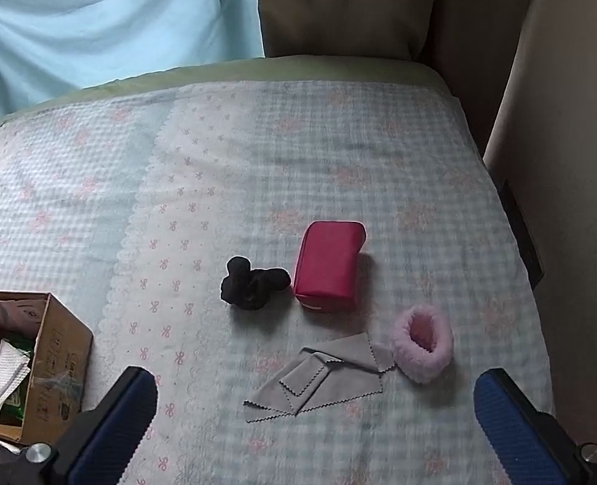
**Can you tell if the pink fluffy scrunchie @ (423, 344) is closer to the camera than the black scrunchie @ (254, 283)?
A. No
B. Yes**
B

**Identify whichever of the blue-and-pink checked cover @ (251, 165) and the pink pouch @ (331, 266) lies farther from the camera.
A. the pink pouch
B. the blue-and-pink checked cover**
B

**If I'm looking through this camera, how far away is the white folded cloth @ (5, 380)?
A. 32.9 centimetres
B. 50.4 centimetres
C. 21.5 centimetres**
A

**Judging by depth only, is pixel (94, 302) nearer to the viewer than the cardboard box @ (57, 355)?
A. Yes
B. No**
B

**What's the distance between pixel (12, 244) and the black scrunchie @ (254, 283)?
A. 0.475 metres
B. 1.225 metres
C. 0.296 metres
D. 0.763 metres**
A

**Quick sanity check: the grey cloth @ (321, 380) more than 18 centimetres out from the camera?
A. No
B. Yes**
B

